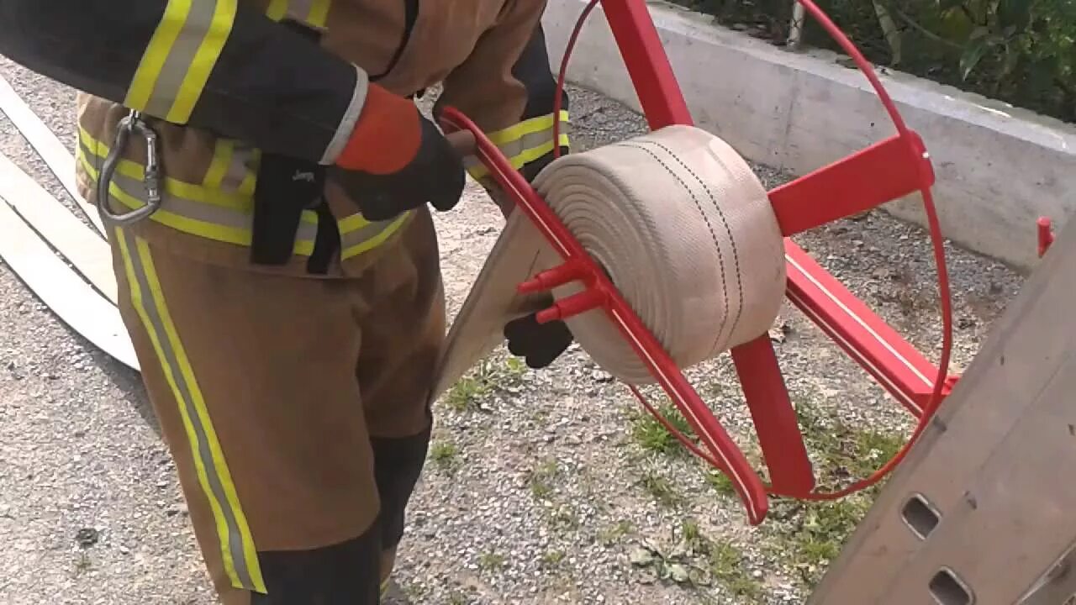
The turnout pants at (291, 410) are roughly 0.4 m across.
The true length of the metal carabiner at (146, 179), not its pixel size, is 0.1 m.
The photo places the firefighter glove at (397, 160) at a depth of 1.6 m.
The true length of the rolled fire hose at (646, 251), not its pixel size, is 0.3 m.
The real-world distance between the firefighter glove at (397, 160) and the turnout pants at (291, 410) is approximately 0.3 m.
